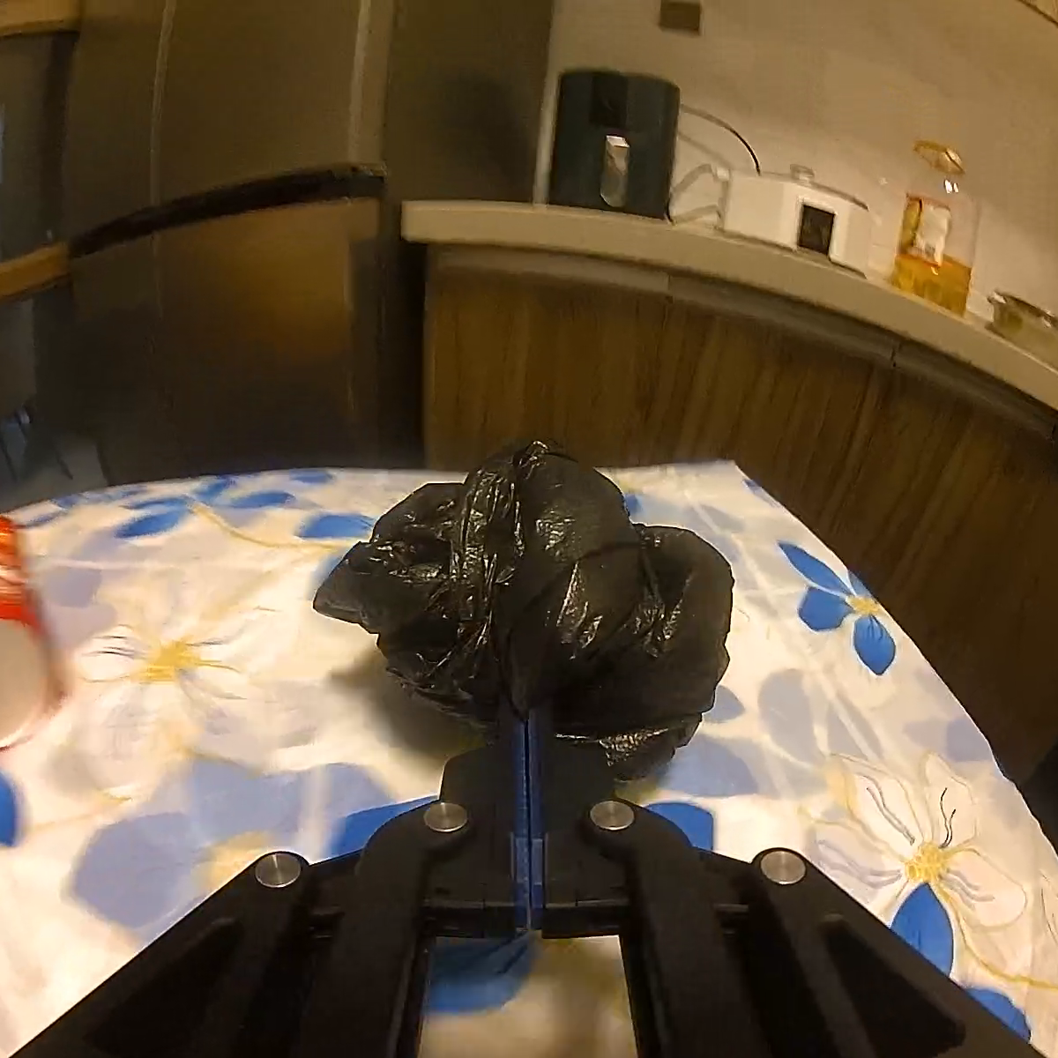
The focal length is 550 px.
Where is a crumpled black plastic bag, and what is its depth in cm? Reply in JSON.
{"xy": [539, 574], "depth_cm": 11.9}
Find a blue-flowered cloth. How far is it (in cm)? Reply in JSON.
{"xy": [177, 794], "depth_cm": 12.7}
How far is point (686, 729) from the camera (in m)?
0.13
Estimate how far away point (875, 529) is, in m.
0.64
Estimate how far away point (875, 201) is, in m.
0.74
